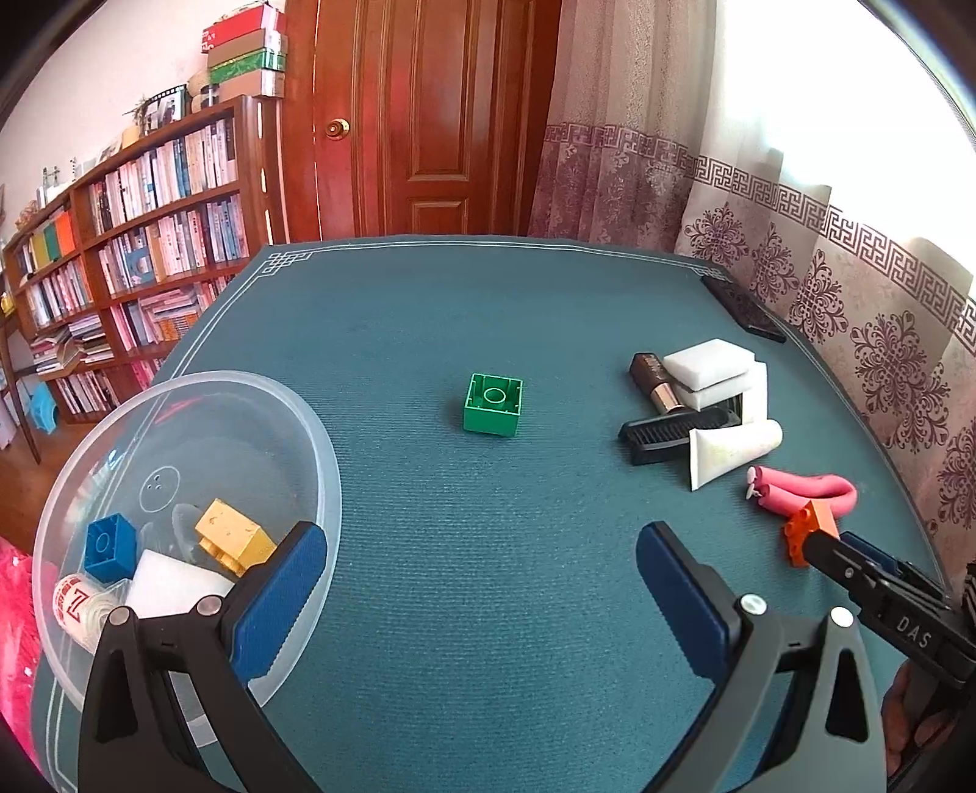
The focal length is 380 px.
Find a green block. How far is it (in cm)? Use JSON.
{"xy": [493, 409], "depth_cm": 21.8}
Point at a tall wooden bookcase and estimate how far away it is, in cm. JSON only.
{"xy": [255, 147], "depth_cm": 68.6}
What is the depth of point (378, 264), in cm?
41.1
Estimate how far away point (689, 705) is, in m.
0.112
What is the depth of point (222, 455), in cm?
19.2
